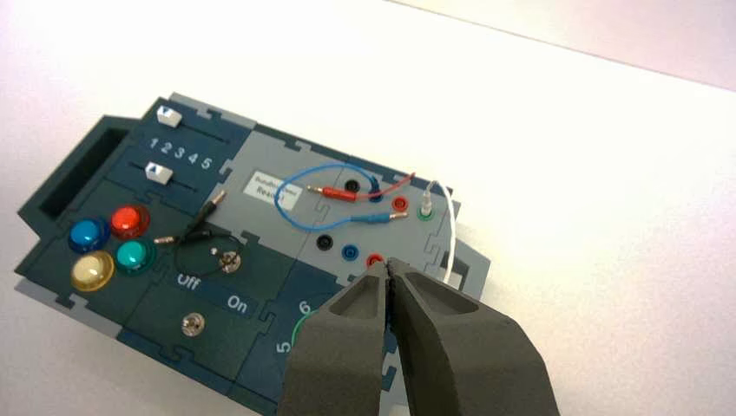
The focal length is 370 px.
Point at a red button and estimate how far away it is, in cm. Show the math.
Pixel: (131, 218)
Opposite edges: (130, 205), (130, 237)
Apparent size = 237 − 205 = 32 px
Actual size ≈ 2.8 cm
Depth = focal length × actual size / apparent size = 370 × 2.8 / 32 = 32.4 cm
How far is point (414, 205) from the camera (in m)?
0.32
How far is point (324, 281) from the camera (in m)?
0.29
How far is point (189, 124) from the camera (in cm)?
36.0
